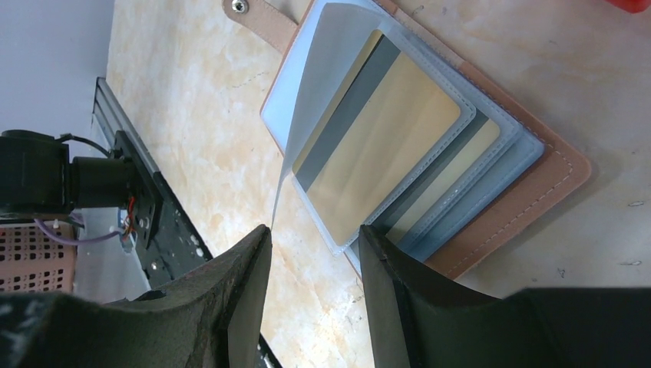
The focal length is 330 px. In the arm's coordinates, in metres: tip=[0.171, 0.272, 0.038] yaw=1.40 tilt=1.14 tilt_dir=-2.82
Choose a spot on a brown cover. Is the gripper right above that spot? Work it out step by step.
Brown cover: pixel (559, 172)
Where the gripper would land: (342, 230)
Error right in the picture ~ 0.087 m
Error up in the picture ~ 0.023 m
Picture right, in the arm's axes = (cos(yaw), sin(yaw)) = (cos(1.40), sin(1.40)) = (0.170, 0.985)
Picture up, in the arm's axes = (-sin(yaw), cos(yaw)) = (-0.985, 0.170)
Move = error right * picture right + error up * picture up = 0.087 * (0.170, 0.985) + 0.023 * (-0.985, 0.170) = (-0.008, 0.090) m
New position = tip + move = (0.171, 0.272) + (-0.008, 0.090) = (0.163, 0.362) m
Distance to move = sqrt((-0.008)**2 + 0.090**2) = 0.090 m
Lined up (within 0.02 m)? 0.090 >= 0.02, so no
